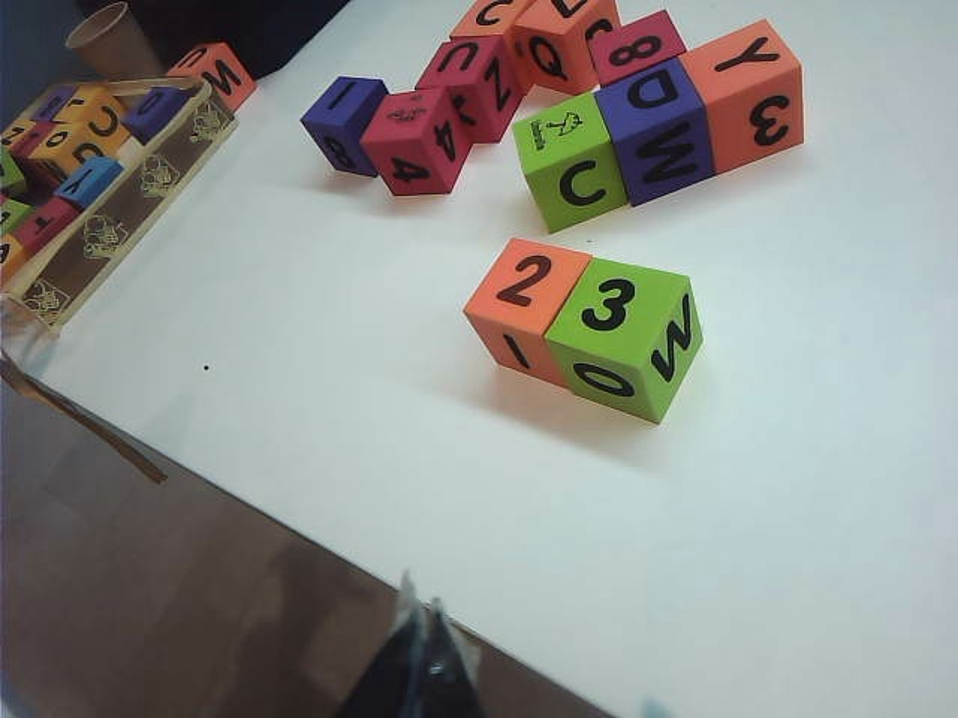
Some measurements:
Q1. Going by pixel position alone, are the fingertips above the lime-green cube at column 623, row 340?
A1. no

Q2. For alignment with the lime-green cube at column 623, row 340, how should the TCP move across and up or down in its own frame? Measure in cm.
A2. right 6 cm / down 7 cm

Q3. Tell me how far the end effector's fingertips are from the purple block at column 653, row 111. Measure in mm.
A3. 336 mm

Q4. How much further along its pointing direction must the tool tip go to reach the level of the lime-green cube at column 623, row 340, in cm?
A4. 19 cm

